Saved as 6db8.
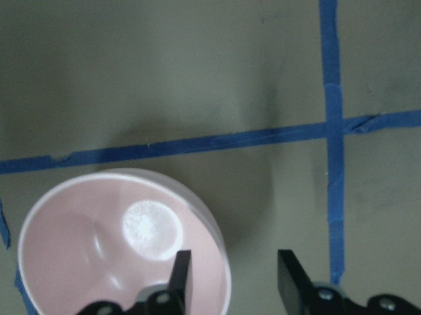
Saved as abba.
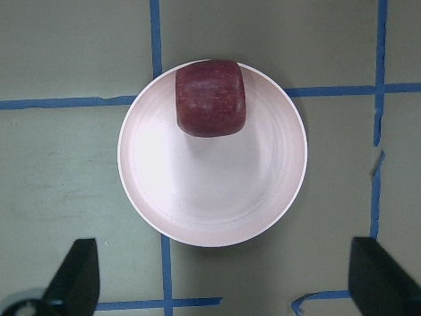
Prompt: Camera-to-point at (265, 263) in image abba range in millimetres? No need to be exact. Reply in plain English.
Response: From the look of it, the point at (265, 263) in image abba is 490 mm from the camera.

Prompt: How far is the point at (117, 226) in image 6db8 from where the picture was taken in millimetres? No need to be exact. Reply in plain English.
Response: The image puts the point at (117, 226) in image 6db8 at a depth of 211 mm.

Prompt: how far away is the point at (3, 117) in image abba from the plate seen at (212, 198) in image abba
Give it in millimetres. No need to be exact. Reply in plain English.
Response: Between the plate seen at (212, 198) in image abba and the point at (3, 117) in image abba, the distance is 242 mm.

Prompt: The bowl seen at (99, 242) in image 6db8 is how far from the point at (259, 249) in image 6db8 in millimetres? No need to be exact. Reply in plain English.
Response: The 3D distance between the point at (259, 249) in image 6db8 and the bowl seen at (99, 242) in image 6db8 comes to 111 mm.

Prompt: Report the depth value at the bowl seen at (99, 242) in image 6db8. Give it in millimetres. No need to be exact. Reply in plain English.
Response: Measured from the camera, the bowl seen at (99, 242) in image 6db8 is 212 mm away.

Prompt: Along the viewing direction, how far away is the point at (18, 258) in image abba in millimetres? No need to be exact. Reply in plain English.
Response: The distance from the camera to the point at (18, 258) in image abba is 470 mm.

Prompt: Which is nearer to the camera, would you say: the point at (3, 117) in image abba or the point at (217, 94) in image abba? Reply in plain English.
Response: Looking at the point at (3, 117) in image abba and the point at (217, 94) in image abba, what sits nearer the lens is the point at (217, 94) in image abba.

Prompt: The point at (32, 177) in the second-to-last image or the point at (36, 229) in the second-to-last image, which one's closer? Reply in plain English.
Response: Of the two, the point at (36, 229) in the second-to-last image and the point at (32, 177) in the second-to-last image, the one nearest the camera is the point at (36, 229) in the second-to-last image.

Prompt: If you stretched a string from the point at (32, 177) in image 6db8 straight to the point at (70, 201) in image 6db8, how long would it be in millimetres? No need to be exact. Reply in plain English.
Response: The straight-line distance between the point at (32, 177) in image 6db8 and the point at (70, 201) in image 6db8 is 52 mm.

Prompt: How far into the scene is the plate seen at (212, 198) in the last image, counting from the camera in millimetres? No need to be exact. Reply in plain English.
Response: Measured from the camera, the plate seen at (212, 198) in the last image is 466 mm away.

